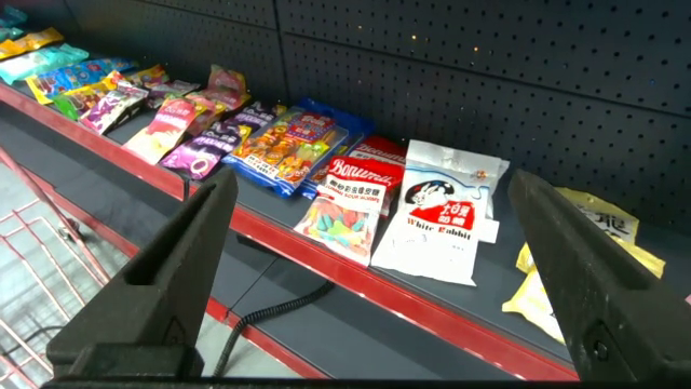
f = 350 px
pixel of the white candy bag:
(443, 211)
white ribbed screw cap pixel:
no white ribbed screw cap in view
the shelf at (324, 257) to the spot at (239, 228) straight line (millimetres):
166
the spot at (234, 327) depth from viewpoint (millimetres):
850
